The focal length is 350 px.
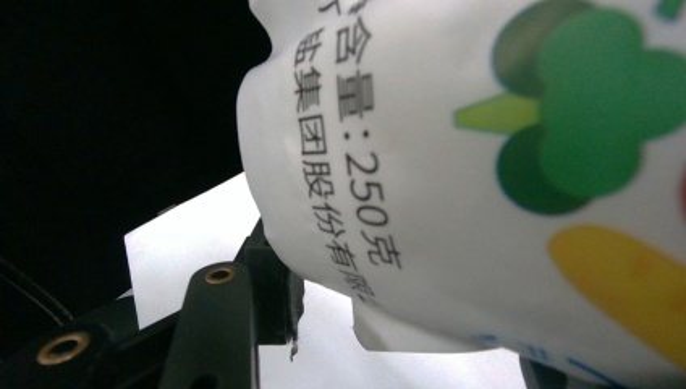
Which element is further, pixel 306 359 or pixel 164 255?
pixel 164 255

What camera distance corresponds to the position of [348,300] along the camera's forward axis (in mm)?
200

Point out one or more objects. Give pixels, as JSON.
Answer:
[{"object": "pouch", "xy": [486, 162]}]

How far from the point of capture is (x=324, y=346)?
179mm

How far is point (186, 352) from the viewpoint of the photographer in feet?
0.20

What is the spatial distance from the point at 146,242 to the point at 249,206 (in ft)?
0.33

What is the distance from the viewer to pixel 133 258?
30.6 centimetres

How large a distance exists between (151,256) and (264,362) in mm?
174

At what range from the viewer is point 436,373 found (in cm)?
15.3

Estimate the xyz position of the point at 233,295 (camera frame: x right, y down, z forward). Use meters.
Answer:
(-0.023, 0.022, 0.075)

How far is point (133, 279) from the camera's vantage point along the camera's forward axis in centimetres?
28.1

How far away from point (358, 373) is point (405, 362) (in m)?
0.02

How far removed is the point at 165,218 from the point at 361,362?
264mm

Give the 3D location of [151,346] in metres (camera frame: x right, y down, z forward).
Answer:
(-0.038, 0.030, 0.069)

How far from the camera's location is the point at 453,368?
153mm

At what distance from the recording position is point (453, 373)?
151mm
